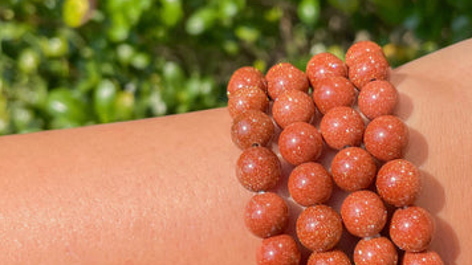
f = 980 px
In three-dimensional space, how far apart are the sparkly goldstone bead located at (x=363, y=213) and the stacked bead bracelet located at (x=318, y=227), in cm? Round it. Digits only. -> 1
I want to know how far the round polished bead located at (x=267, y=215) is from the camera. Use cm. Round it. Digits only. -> 22
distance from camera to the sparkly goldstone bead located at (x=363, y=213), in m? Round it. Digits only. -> 0.22
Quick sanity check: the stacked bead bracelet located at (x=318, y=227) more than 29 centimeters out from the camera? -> No
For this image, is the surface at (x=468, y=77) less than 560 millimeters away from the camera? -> Yes
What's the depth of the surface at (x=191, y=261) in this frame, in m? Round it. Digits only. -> 0.23
